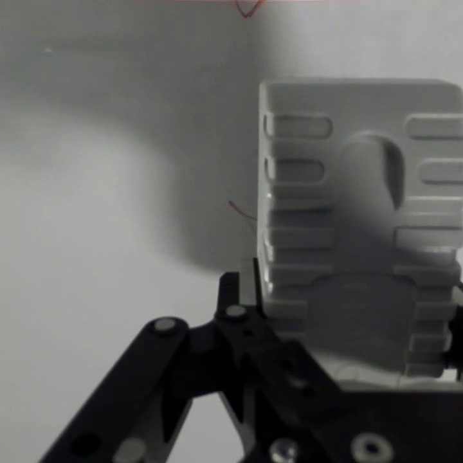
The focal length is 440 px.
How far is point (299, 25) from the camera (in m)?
0.24
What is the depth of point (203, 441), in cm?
30.8
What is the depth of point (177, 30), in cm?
25.1
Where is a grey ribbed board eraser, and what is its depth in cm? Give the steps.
Position in the image: (367, 148)
Opposite edges: (363, 366), (368, 79)
Size in the image = sqrt((368 - 363)^2 + (366 - 79)^2) = 287 px
Real size: about 8.2 cm
Distance = focal length * real size / size in the image = 440 * 8.2 / 287 = 12.6 cm
